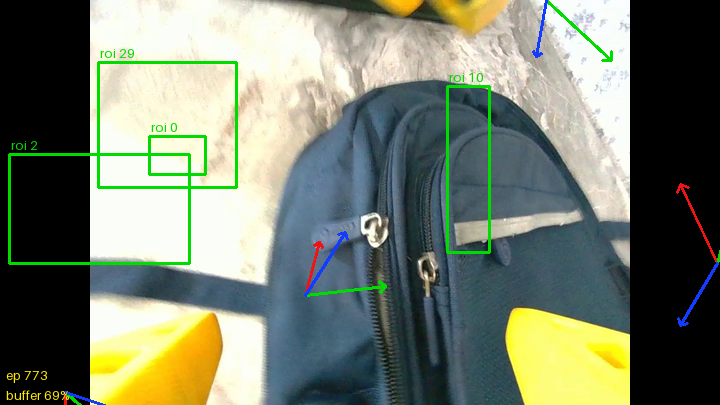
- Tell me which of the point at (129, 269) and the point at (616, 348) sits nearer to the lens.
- The point at (616, 348).
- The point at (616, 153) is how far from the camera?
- 0.488 metres.
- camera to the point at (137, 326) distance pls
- 0.211 metres.
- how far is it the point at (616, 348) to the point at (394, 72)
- 0.371 metres.
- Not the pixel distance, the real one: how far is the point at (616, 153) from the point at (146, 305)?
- 0.607 metres.
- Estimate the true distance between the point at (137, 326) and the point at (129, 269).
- 0.039 metres.
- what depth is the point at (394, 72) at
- 0.392 metres.
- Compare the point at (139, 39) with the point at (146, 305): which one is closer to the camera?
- The point at (146, 305).
